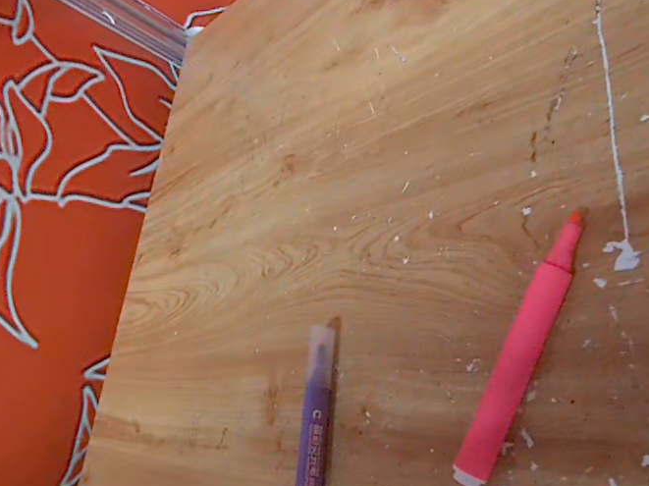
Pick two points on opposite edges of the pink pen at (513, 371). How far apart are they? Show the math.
True size ≈ 12.3 cm
Opposite edges: (465, 485), (581, 212)
Size in the image = sqrt((581 - 465)^2 + (485 - 212)^2) = 297 px
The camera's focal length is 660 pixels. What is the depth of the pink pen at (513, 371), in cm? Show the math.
Distance = focal length * true size / size in the image = 660 * 12.3 / 297 = 27.3 cm
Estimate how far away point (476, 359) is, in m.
0.32
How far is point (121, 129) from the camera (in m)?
0.83
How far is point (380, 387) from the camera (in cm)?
37.0
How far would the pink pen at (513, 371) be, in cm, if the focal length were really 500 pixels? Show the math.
Distance = focal length * true size / size in the image = 500 * 12.3 / 297 = 20.7 cm
